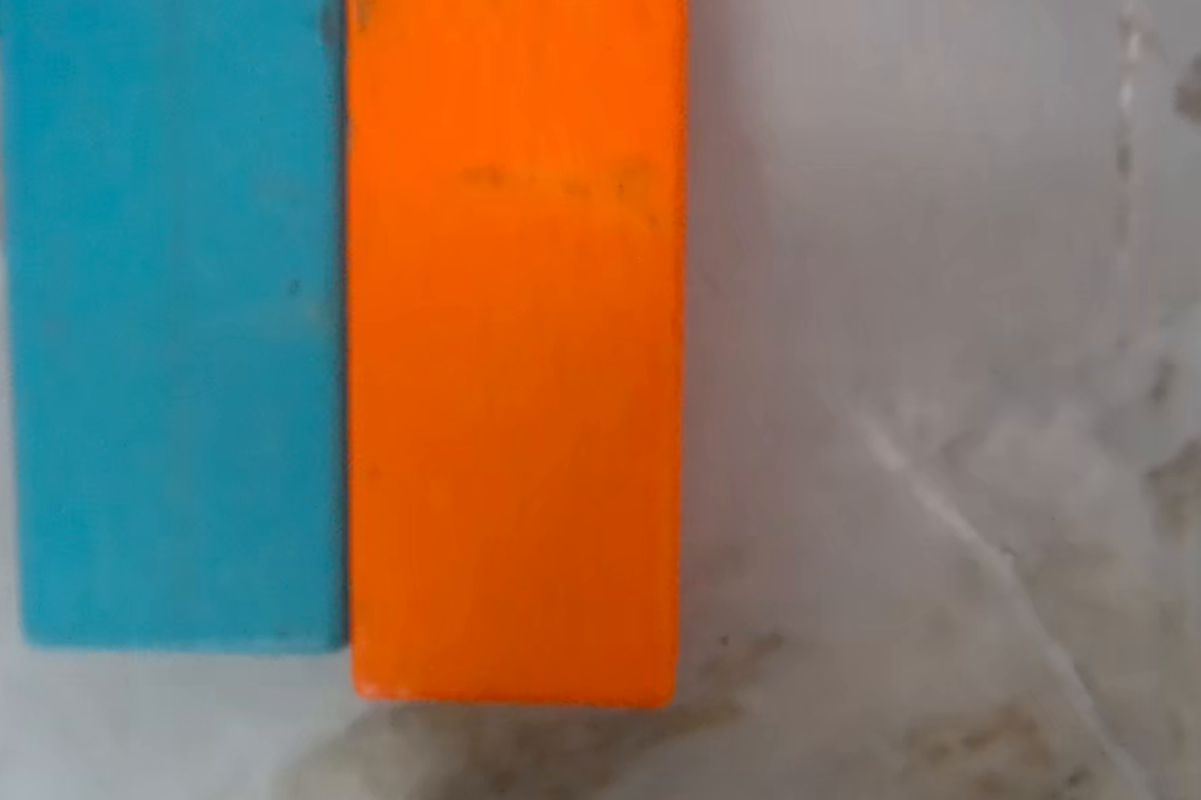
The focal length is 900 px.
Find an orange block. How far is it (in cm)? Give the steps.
Pixel: (514, 215)
Opposite edges: (346, 178), (685, 182)
Span in pixels = √((685 − 346)² + (182 − 178)²) = 339 px
True span ≈ 2.9 cm
Distance = focal length × true span / span in pixels = 900 × 2.9 / 339 = 7.7 cm
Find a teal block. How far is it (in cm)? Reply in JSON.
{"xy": [169, 188], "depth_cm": 7.8}
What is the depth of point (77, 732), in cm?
9.6
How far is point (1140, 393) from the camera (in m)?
0.093
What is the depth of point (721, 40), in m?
0.090
